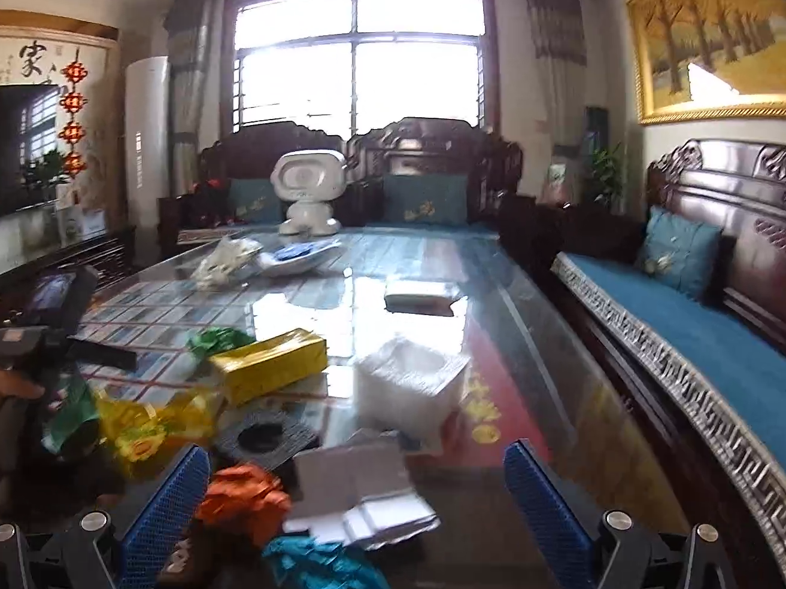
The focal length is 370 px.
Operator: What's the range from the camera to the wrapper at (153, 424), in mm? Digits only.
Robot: 236
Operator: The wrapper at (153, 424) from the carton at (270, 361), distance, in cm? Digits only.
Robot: 13.8
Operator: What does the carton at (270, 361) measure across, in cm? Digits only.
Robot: 5.5
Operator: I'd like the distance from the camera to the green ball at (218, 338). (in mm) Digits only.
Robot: 419
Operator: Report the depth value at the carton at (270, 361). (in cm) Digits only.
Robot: 35.1
